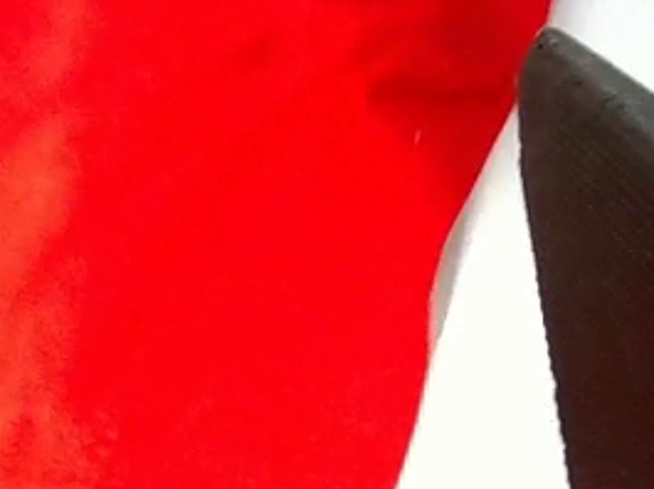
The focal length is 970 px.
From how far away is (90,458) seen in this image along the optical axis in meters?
0.234

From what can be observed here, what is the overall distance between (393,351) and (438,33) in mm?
82

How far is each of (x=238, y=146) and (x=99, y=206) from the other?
3.9cm

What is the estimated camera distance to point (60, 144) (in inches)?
10.23

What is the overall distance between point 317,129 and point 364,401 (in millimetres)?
71

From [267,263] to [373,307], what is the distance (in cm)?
2.9

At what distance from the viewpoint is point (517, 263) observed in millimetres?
235

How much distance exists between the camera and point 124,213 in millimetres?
253

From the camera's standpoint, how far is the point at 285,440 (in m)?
0.231

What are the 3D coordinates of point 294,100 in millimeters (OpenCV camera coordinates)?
(-9, -37, 257)

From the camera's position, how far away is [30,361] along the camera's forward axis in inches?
9.59

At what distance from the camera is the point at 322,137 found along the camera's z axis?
9.98 inches

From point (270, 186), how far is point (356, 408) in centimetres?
6.1

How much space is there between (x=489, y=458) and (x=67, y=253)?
119 mm

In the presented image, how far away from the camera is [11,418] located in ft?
0.785

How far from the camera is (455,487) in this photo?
0.224 m

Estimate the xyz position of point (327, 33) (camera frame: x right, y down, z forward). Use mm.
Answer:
(-1, -53, 257)

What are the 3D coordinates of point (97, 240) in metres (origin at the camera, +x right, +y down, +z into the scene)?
(-0.060, -0.001, 0.252)
